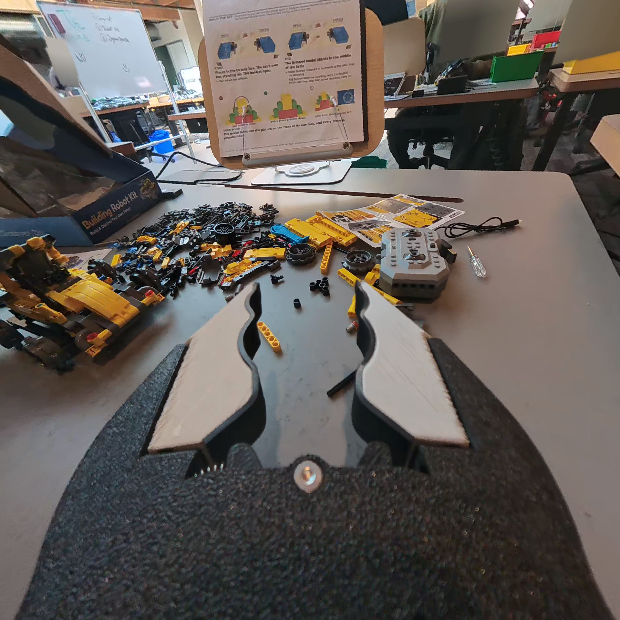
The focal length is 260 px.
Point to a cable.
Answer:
(480, 226)

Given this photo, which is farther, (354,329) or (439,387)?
(354,329)

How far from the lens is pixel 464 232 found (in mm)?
356

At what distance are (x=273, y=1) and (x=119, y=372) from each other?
0.66 meters

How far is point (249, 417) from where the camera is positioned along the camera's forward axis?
0.07 metres

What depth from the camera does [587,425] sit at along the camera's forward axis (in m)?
0.16

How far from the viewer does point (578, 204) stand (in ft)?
1.23

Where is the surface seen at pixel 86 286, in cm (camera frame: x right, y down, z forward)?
(-22.0, -2.3, 25.7)

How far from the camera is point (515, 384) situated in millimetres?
189

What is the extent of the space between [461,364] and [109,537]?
3.76 inches

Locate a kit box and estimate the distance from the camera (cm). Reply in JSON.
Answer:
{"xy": [111, 214], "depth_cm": 48.1}

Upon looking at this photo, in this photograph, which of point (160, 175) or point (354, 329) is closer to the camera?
point (354, 329)

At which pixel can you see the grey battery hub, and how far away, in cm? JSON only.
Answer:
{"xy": [414, 265], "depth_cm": 25.0}

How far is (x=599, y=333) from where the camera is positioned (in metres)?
0.21

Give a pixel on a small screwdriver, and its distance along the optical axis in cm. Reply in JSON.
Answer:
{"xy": [476, 265], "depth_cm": 28.8}

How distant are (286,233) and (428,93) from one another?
61.43 inches

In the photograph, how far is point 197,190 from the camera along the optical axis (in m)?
0.64

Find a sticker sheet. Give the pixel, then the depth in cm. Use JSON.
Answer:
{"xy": [395, 214], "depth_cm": 41.9}

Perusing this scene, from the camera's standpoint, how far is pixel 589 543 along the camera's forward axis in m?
0.13

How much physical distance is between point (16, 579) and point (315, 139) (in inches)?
24.22

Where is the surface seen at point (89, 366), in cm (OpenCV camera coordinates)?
(-21.1, 5.4, 24.9)

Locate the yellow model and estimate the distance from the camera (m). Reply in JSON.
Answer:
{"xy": [67, 302], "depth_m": 0.246}
